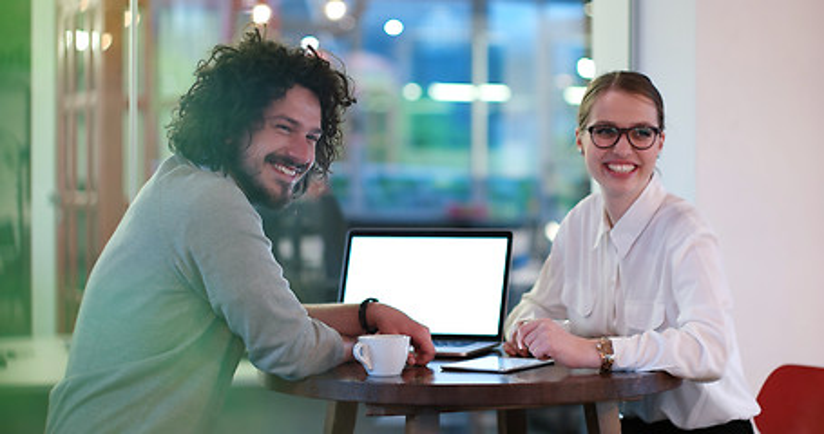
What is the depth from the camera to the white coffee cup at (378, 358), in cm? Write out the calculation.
Edges: (352, 352), (410, 352)
Real size parallel to the image plane ≈ 10.8 cm
Size in the image = 410 - 352 = 58 px
Focal length ≈ 970 px
Depth = focal length × real size / size in the image = 970 × 10.8 / 58 = 180.6 cm
